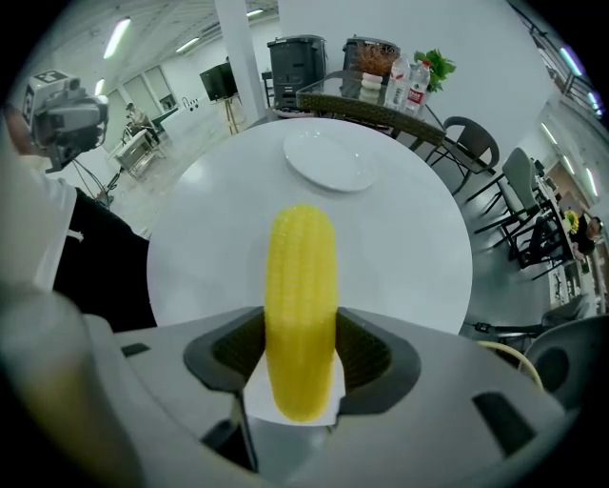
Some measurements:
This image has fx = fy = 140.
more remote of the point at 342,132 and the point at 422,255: the point at 342,132
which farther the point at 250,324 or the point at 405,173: the point at 405,173
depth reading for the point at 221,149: 23.4cm
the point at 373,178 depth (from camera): 18.6cm
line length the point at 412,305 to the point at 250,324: 15.5cm
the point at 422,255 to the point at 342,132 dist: 26.3cm
